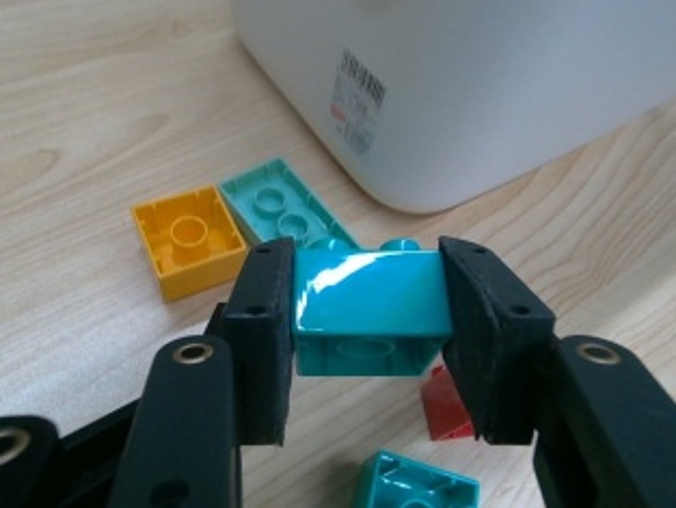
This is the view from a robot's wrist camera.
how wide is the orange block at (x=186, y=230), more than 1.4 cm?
Yep

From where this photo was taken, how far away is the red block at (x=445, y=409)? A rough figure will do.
16 cm

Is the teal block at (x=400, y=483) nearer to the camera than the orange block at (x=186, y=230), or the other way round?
The teal block

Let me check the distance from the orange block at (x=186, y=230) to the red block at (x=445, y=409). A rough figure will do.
11 cm

